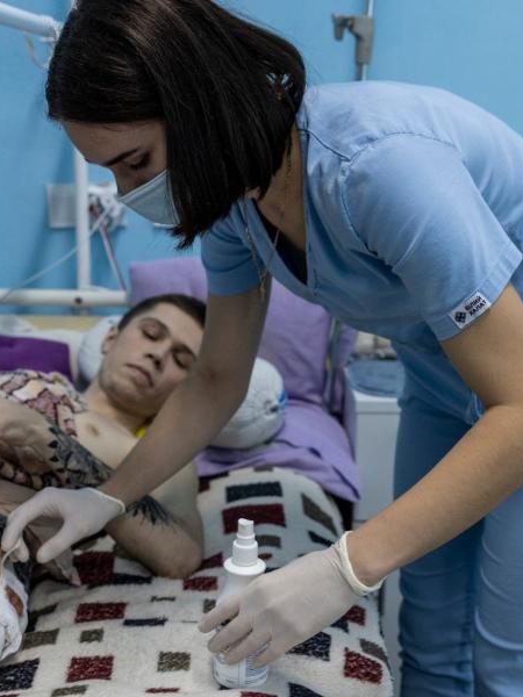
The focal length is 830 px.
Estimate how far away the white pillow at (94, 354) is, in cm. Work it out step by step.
Opposite edges: (109, 316), (81, 384)
Actual size ≈ 18.1 cm
Size in pixels = √((109 − 81)² + (384 − 316)²) = 74 px
Distance from the camera = focal length × actual size / size in pixels = 830 × 18.1 / 74 = 203.0 cm
